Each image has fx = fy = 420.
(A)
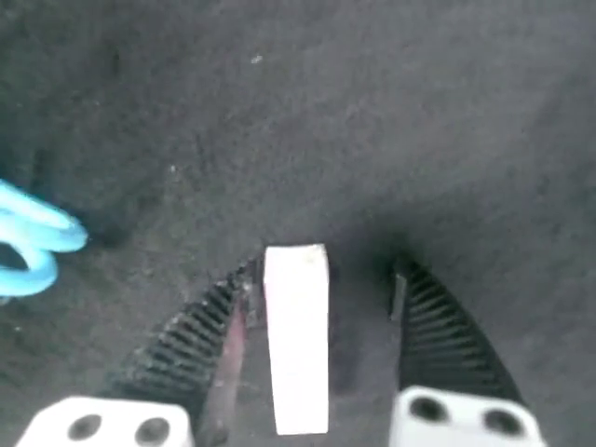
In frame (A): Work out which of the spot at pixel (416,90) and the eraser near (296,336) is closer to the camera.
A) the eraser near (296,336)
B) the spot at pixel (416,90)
B
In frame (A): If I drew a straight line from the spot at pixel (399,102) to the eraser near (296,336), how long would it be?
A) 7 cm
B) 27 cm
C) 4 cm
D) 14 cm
A
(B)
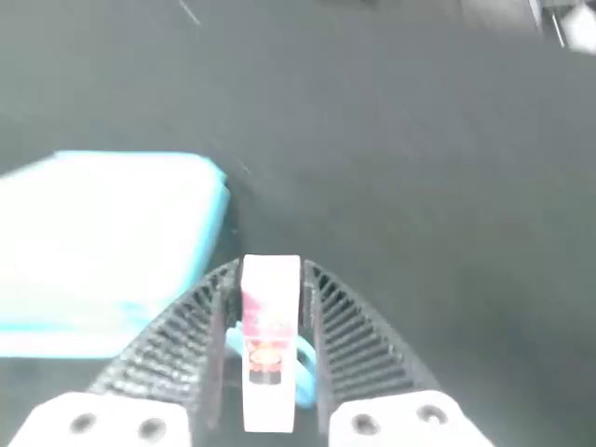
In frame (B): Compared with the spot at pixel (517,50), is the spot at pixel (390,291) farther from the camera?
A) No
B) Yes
A
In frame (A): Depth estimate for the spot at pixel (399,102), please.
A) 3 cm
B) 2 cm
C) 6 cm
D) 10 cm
D
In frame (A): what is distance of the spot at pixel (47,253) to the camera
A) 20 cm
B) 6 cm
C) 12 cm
C
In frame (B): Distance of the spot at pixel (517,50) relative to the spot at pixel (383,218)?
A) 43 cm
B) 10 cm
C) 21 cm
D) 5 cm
C
